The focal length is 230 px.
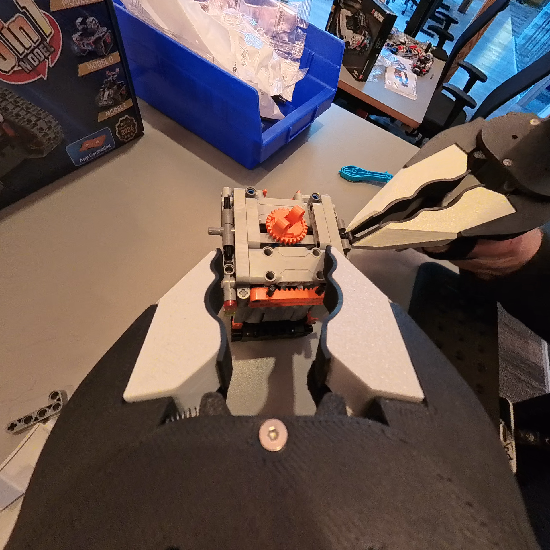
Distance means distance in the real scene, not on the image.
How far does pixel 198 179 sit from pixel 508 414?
0.42 meters

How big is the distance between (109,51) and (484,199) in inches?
13.64

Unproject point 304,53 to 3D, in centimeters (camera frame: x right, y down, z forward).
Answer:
(4.4, -33.5, 34.9)

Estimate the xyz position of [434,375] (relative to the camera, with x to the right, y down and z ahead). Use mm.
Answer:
(45, 28, 65)

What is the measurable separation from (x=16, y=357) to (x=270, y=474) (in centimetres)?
24.1

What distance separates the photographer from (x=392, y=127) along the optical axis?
214.4 centimetres

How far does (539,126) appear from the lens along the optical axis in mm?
161

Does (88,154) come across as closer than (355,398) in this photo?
No

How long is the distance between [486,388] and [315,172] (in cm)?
32.4

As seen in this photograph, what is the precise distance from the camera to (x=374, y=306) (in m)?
0.09

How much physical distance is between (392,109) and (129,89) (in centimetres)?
139.8

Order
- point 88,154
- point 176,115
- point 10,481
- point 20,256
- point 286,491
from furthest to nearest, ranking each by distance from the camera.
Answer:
point 176,115
point 88,154
point 20,256
point 10,481
point 286,491

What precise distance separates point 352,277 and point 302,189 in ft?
0.82

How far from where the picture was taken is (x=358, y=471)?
0.04 metres

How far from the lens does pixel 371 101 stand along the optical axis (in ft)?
4.05

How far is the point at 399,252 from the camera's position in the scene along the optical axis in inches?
12.17

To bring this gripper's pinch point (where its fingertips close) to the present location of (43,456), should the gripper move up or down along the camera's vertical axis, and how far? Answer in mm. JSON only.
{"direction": "down", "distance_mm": 54}

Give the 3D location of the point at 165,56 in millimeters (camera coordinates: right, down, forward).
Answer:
(-120, -241, 254)

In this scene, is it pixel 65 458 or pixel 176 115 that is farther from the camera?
pixel 176 115

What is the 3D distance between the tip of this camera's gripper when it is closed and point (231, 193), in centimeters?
5.7

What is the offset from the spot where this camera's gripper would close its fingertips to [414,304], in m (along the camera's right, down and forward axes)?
(0.161, 0.049, 0.116)

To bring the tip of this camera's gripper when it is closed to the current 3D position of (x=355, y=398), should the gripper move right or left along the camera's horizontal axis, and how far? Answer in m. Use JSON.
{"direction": "right", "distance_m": 0.022}

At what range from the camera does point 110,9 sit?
0.20 m

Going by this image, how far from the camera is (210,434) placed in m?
0.05

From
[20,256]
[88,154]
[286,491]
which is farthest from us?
[88,154]

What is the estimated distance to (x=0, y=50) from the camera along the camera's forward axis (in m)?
0.17

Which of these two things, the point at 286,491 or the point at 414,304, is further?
the point at 414,304
